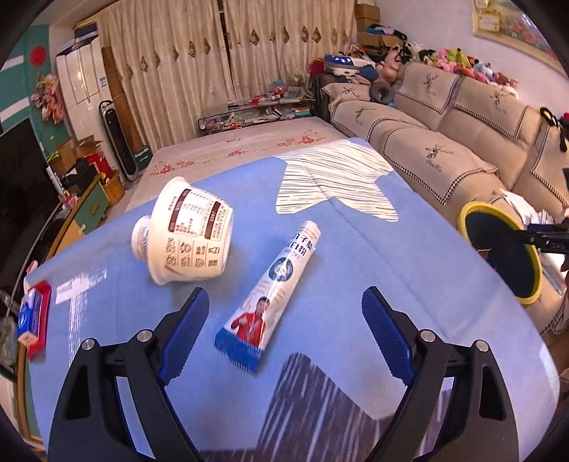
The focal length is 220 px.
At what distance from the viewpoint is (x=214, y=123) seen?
2.052m

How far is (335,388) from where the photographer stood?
118 millimetres

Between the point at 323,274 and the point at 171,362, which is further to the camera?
the point at 323,274

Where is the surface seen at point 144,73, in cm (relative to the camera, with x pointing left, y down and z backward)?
(150.9, -175.5, -153.5)

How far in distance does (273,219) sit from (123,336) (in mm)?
196

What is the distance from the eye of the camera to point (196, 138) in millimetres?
2003

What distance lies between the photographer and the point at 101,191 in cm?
140.9

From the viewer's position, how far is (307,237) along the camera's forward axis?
18.2cm

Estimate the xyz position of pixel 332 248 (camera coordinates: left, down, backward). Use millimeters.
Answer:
(-47, 13, -203)

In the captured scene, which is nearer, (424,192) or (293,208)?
(293,208)

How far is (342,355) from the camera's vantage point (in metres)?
0.135

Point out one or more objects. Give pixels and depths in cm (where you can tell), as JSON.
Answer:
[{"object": "yellow-rimmed bin", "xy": [533, 281]}, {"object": "white paper cup", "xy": [185, 233], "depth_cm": 13.6}, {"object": "flattened tube", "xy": [270, 295], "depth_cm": 14.8}, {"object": "beige sofa", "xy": [445, 142], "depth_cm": 92.8}, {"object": "blue cloth", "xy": [409, 256], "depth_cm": 18.8}]

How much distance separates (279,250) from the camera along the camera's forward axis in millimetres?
205

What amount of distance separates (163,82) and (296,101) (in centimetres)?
150.3

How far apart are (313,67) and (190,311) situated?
104.50 inches

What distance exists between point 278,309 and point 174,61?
2.659 m

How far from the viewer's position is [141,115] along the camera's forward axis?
6.082 feet

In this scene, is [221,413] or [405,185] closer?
[221,413]
